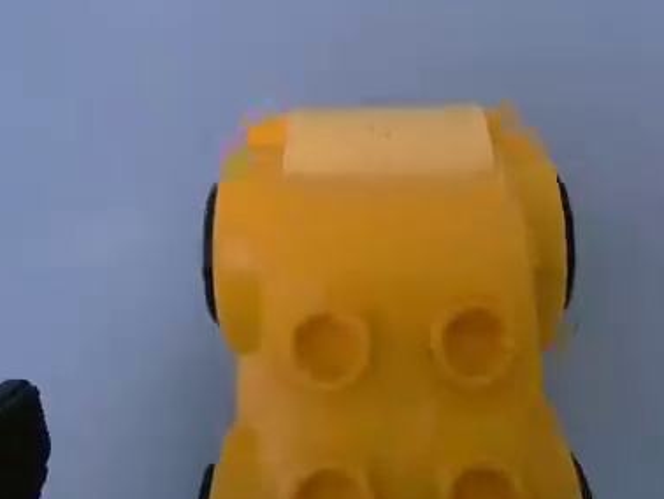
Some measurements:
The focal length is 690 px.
The end effector points straight at the paler yellow studded block after shifting 0.2in right and 1.1in up.
